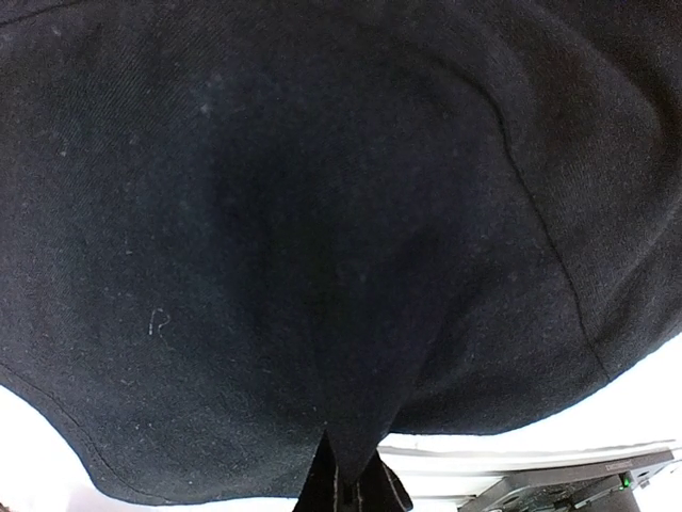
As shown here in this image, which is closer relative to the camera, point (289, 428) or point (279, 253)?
point (279, 253)

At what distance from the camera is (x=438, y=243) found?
0.253ft

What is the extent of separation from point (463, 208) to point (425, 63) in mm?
31

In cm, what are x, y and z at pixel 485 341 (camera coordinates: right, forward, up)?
(3.8, 9.0, -2.3)

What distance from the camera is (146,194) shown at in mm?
69

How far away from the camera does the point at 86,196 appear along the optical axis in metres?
0.067

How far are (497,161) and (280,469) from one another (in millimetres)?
116

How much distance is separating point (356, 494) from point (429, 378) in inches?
1.57

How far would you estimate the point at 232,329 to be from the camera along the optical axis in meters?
0.085

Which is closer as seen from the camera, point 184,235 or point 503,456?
point 184,235

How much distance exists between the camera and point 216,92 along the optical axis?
0.202 feet

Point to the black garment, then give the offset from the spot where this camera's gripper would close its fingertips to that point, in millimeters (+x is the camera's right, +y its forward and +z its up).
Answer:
(320, 213), offset (-6, -20, 60)

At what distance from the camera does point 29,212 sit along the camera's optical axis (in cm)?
6.6

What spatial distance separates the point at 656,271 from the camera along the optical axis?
0.082 metres

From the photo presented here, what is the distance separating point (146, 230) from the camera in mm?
73

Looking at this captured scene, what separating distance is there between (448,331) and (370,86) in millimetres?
60

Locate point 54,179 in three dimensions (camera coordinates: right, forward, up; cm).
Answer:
(-6.5, 6.3, 1.7)
